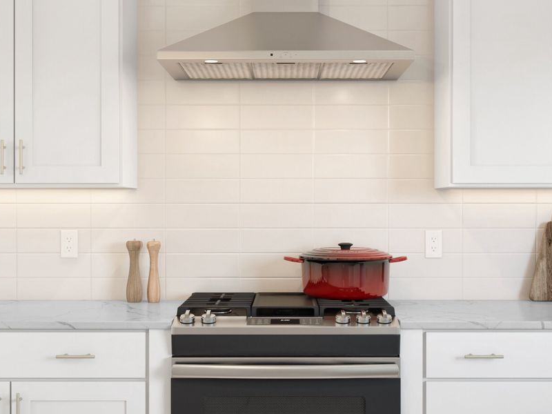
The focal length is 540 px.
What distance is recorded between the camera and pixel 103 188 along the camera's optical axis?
2.33 m

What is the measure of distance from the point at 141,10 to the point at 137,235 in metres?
1.02

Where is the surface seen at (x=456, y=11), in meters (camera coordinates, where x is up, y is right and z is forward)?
(0.78, 0.72, 2.13)

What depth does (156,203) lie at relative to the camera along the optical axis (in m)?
2.45

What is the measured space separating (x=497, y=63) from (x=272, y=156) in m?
1.00

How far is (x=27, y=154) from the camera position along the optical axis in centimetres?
215

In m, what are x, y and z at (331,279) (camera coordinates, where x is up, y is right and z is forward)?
(-0.28, 0.22, 2.09)

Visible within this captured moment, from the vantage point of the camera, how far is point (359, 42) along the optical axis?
2.01 metres

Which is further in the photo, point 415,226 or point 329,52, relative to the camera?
point 415,226

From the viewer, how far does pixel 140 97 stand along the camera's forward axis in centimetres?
245

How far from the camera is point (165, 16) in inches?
96.0

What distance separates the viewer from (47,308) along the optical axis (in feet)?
7.37

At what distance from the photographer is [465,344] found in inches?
75.8

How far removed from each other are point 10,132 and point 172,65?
699mm

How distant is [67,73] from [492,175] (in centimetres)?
173

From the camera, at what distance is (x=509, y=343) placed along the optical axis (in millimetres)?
1914

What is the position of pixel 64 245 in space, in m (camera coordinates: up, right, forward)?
(-0.18, -0.95, 2.45)

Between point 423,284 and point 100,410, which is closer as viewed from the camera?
point 100,410

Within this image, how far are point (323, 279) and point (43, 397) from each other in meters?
1.10

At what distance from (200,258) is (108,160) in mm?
605
